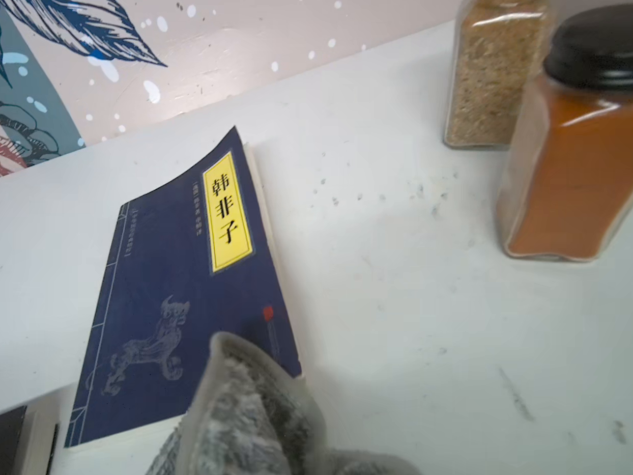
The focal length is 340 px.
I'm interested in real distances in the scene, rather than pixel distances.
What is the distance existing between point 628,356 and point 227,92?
409mm

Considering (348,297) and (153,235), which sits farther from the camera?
(153,235)

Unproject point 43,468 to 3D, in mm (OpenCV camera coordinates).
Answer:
(-137, 109, 151)

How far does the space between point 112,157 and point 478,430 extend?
0.400 m

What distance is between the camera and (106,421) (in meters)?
0.160

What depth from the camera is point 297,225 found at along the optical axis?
0.216 meters

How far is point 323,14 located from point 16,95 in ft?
1.252

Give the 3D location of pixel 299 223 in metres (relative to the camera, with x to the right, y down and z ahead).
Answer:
(-0.012, -0.008, 0.217)

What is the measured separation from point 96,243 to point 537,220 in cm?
27.7

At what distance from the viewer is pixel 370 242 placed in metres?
0.200

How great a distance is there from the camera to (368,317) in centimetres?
17.5

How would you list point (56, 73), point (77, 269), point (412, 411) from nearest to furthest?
point (412, 411) → point (77, 269) → point (56, 73)

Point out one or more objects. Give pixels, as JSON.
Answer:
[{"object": "cloth", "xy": [245, 453]}]

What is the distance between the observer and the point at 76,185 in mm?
332

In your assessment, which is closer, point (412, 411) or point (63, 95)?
point (412, 411)

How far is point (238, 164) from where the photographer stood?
26.7 centimetres

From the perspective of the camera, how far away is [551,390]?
0.526ft

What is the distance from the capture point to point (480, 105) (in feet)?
0.717
